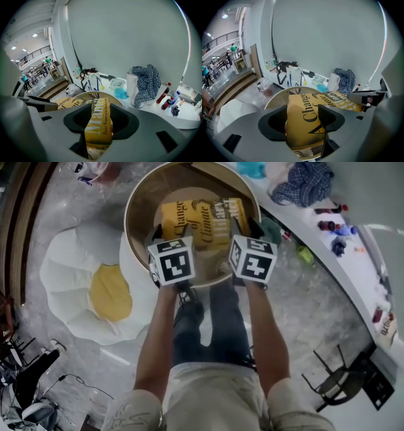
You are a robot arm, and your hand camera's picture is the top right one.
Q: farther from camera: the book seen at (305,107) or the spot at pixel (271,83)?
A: the spot at pixel (271,83)
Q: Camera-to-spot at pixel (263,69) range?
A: 0.973 m
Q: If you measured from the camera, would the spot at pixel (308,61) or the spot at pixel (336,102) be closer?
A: the spot at pixel (336,102)
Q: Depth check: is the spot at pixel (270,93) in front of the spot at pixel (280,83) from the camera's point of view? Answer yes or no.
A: no
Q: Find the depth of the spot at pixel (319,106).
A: 0.081 m
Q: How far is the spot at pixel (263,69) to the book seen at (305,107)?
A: 1.343 m
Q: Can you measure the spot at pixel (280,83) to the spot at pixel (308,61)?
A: 0.552 m
